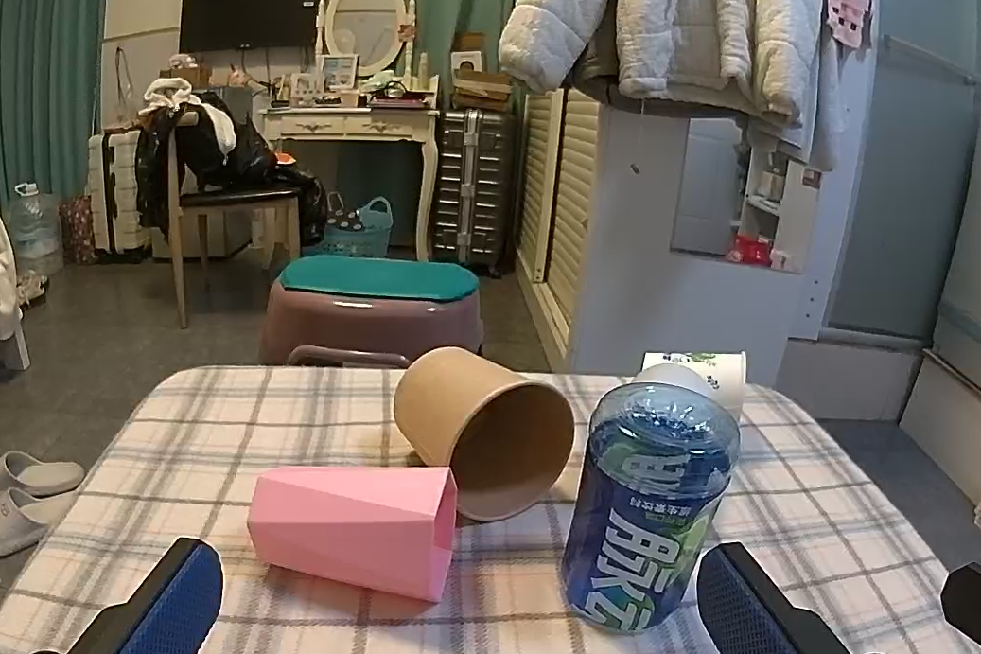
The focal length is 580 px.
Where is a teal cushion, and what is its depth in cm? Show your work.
Location: (379, 278)
Endpoints: (282, 270), (477, 285)
Apparent size = sqrt((477 - 282)^2 + (285 - 270)^2) = 196 px
True size: about 31.1 cm
Distance from the camera = focal length * true size / apparent size = 580 * 31.1 / 196 = 92.0 cm
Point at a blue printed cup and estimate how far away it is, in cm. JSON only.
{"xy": [645, 507], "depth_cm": 23.4}
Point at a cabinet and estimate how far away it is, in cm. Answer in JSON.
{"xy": [679, 243], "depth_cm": 135.3}
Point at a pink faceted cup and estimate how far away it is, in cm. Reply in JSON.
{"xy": [354, 530], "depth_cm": 25.7}
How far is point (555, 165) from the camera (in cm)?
189.9
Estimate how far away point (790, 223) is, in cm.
135.0
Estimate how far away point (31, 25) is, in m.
2.22
